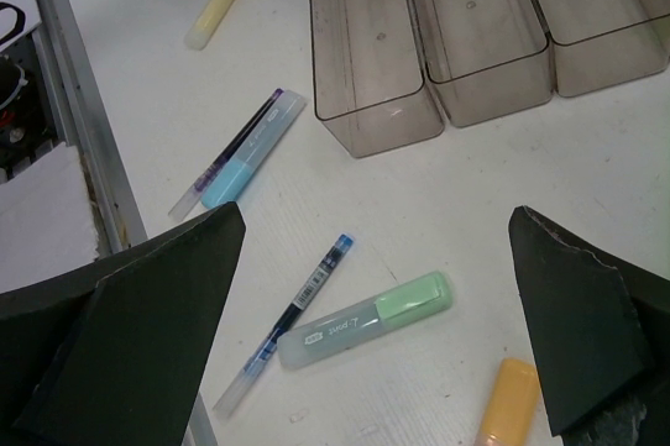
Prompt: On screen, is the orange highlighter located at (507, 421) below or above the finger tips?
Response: below

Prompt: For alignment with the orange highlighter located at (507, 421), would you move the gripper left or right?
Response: right

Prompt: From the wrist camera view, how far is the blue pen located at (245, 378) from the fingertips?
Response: ~23.5cm

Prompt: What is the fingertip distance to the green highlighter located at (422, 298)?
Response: ~16.3cm

